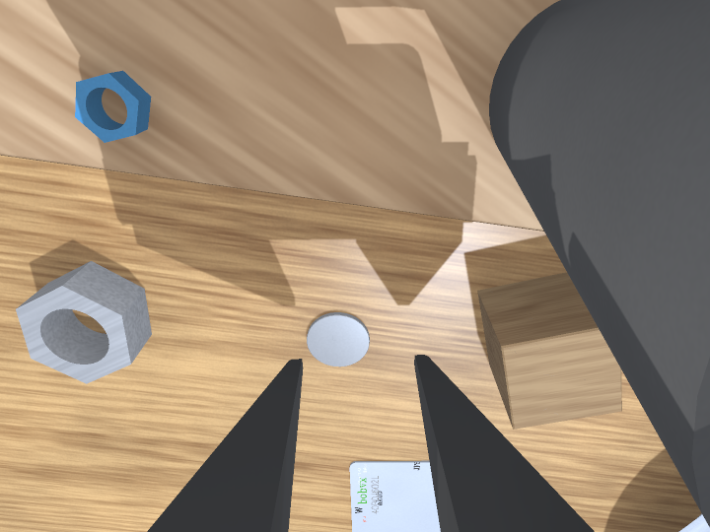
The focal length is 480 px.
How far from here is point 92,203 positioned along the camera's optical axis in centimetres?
14.7

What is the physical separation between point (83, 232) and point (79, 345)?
0.039 m

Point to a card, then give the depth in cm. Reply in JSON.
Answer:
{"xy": [392, 497], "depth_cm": 20.3}

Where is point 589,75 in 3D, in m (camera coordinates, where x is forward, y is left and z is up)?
(0.063, -0.031, 0.025)

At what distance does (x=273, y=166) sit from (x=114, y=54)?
5.1 cm

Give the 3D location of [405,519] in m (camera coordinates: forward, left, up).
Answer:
(0.209, -0.022, -0.111)

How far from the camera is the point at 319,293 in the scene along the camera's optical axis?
0.523ft

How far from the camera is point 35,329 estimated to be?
5.81 inches

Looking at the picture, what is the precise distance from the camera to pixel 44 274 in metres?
0.158

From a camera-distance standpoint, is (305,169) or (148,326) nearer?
(305,169)

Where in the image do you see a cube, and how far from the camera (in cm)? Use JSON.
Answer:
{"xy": [547, 353], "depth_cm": 13.0}

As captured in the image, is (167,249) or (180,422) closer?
(167,249)

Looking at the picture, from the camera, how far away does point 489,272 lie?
0.508 feet

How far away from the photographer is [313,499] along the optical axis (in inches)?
8.10

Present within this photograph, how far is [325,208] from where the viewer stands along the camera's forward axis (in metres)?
0.146

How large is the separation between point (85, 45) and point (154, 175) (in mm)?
37

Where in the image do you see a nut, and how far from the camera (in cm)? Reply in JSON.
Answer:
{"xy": [78, 341], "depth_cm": 16.1}

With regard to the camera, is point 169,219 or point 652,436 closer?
point 169,219

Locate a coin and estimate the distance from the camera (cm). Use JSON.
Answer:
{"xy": [337, 339], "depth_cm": 16.5}

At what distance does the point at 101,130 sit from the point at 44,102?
2.1cm

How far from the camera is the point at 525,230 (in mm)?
148
